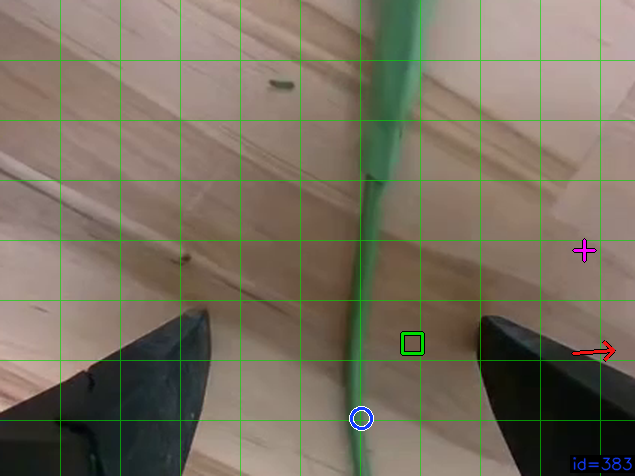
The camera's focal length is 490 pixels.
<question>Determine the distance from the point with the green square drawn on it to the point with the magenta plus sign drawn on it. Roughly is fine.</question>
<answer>Looks like 44 mm.</answer>
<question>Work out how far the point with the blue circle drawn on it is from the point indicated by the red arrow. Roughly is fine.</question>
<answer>Somewhere around 62 mm.</answer>
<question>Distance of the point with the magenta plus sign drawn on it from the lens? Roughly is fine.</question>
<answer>The depth is 109 mm.</answer>
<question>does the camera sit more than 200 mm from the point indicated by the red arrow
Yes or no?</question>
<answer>no</answer>
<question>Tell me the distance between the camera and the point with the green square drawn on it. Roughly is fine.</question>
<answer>Its depth is about 113 mm.</answer>
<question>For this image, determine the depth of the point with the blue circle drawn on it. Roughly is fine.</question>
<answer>Its depth is about 115 mm.</answer>
